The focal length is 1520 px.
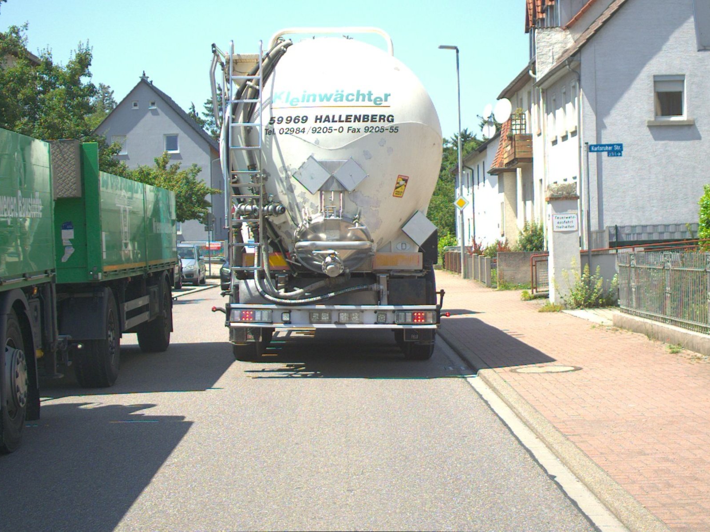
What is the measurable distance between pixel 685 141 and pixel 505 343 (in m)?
25.4

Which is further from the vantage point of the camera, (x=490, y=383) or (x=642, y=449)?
(x=490, y=383)

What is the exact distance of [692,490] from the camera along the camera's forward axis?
8.89 meters

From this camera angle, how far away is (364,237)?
16.2 meters

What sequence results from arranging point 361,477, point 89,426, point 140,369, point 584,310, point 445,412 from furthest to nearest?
1. point 584,310
2. point 140,369
3. point 445,412
4. point 89,426
5. point 361,477

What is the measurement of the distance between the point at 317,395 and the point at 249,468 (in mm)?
4762

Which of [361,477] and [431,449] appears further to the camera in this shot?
[431,449]

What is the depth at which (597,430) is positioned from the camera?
38.4ft

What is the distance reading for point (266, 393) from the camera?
1494cm

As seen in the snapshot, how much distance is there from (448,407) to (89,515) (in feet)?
19.0

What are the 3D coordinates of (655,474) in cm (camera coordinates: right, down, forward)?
(187, 129, 948)

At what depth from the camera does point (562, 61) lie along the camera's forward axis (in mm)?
53252

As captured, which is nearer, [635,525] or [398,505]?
[635,525]

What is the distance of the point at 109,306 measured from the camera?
52.3 ft

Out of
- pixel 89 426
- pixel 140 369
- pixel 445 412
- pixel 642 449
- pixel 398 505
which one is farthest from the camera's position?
pixel 140 369

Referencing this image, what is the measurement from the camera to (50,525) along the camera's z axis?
320 inches

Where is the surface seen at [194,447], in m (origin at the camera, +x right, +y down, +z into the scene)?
(-1.17, 1.31, 11.08)

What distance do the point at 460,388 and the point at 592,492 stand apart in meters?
6.30

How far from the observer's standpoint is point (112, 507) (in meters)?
8.54

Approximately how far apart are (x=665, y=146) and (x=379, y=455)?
117ft

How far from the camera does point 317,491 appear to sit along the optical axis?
9.08 metres

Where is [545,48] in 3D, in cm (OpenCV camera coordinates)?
(802, -908, 6404)

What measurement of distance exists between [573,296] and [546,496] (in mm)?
20791
